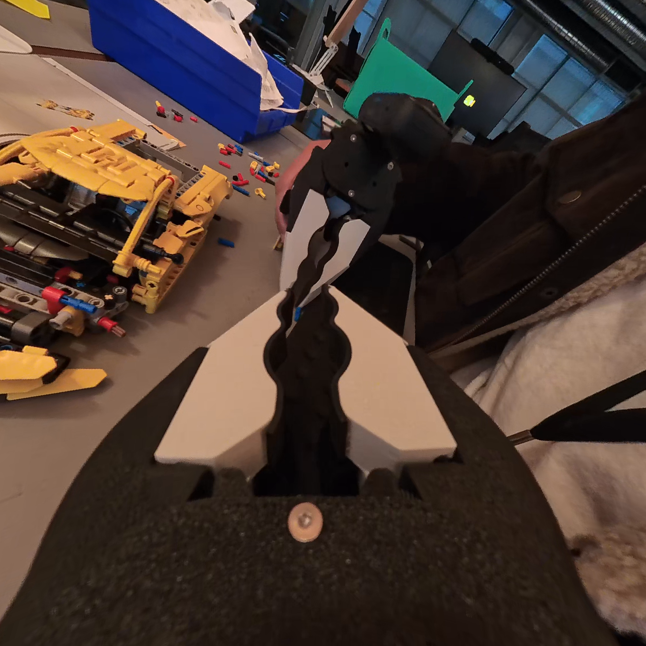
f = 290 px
camera distance the blue bin located at [189, 53] minus the grey table located at [37, 460]	0.274 m
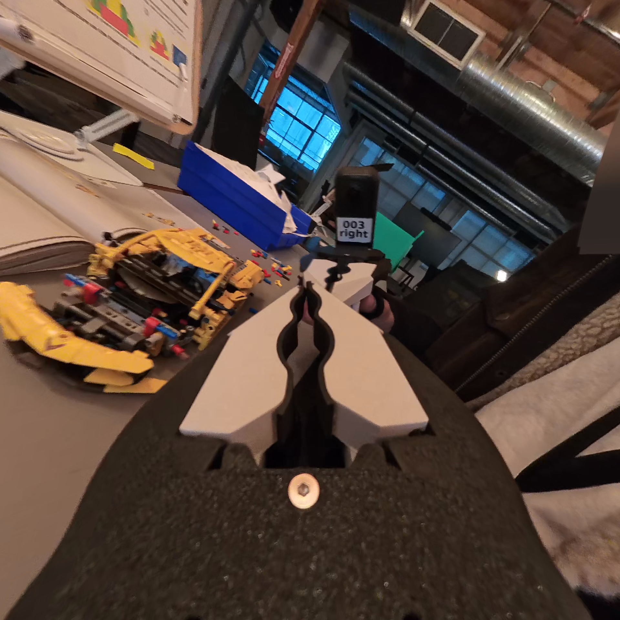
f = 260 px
camera distance the blue plastic bin located at [234, 208] minus the grey tabletop located at [50, 453]	0.451 m
